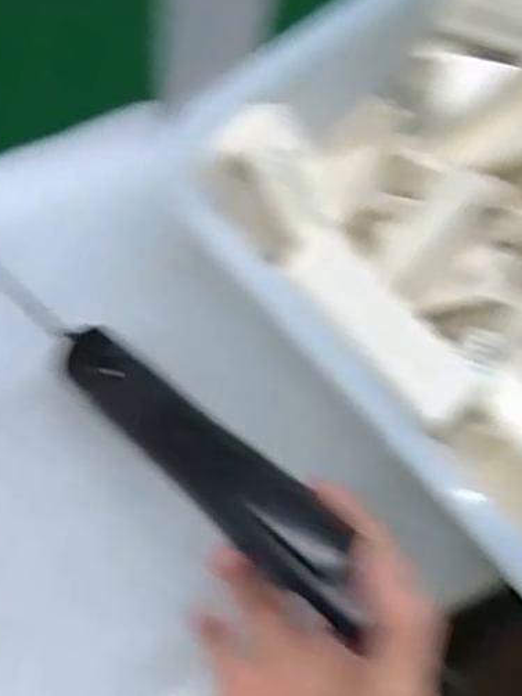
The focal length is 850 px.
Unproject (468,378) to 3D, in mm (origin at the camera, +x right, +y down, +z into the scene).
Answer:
(84, 14, 363)

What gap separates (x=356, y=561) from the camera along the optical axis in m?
0.319

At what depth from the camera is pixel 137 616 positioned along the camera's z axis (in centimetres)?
40.9

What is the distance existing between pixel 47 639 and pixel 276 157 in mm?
254

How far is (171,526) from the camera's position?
16.56 inches

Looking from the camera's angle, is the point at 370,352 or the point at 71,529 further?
the point at 71,529

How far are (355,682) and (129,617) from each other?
0.465ft

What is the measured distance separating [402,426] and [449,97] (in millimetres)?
180

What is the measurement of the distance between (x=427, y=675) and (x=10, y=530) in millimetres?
216

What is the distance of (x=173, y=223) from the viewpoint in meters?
0.435

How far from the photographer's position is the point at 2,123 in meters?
0.640

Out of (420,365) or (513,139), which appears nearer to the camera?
(420,365)

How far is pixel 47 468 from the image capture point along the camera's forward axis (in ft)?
1.375

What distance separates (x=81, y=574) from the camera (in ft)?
1.355

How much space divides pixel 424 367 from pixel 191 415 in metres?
0.101

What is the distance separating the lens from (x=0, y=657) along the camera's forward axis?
39.5 centimetres

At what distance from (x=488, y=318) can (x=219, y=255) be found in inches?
4.99

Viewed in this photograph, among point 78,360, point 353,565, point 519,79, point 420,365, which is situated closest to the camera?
point 353,565

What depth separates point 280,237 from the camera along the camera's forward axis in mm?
388

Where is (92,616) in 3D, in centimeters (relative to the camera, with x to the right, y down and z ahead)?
(-8.4, 13.5, 40.9)

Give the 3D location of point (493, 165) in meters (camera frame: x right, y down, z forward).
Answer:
(0.110, -0.087, 0.436)

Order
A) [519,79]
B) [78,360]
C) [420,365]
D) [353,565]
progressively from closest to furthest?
[353,565] → [420,365] → [78,360] → [519,79]

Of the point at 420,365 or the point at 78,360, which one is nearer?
the point at 420,365
